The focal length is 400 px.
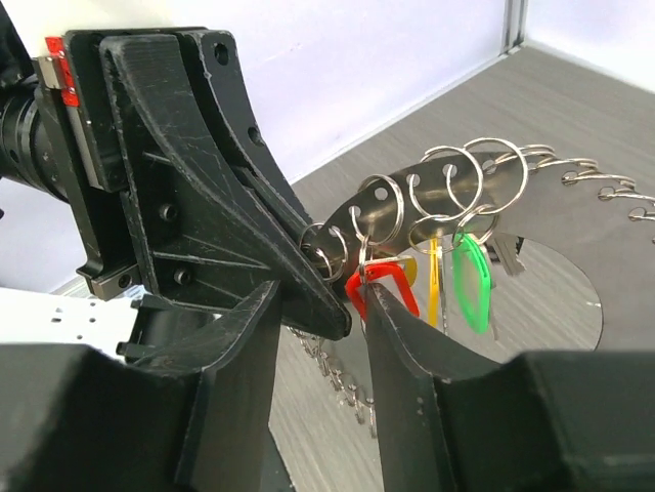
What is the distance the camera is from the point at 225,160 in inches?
5.99

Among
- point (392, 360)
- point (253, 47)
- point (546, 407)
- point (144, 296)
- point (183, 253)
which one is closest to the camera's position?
point (546, 407)

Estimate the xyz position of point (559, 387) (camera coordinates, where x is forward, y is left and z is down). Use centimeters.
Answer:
(3.3, -1.9, 1.2)

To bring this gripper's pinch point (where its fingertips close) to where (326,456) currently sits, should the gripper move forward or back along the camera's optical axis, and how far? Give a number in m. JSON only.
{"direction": "forward", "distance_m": 0.257}

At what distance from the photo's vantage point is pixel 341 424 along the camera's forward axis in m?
0.421

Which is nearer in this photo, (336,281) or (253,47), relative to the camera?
(336,281)

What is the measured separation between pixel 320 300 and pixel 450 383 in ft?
0.321

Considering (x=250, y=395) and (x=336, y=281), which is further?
(x=336, y=281)

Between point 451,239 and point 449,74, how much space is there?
743 millimetres

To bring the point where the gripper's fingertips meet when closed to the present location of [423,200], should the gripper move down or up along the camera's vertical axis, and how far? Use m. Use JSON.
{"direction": "up", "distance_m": 0.032}

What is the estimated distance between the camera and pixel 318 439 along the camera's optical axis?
16.47 inches

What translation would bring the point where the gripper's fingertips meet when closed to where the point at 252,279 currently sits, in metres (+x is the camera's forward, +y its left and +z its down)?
(0.001, 0.026, -0.005)

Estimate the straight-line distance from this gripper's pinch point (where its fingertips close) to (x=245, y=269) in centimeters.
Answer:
3.0

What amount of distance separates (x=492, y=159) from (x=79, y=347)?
111 millimetres

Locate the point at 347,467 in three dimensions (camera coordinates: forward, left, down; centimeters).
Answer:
(39.5, -1.8, 22.0)

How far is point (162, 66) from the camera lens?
12.5 centimetres

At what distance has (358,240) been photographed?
0.137 meters

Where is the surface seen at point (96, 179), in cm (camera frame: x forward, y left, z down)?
(13.6, 7.9, -2.2)

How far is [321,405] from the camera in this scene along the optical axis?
0.439 metres

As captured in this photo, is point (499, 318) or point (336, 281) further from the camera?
point (499, 318)

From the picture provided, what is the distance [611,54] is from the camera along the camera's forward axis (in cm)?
63.3

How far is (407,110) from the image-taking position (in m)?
0.728

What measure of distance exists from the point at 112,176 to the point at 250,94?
0.518 metres

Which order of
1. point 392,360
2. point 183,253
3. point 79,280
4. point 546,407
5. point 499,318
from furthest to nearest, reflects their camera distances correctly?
point 79,280 > point 499,318 > point 183,253 > point 392,360 > point 546,407

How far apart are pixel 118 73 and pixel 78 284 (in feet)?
2.143

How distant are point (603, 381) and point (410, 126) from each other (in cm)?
68.6

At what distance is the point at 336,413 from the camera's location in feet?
1.408
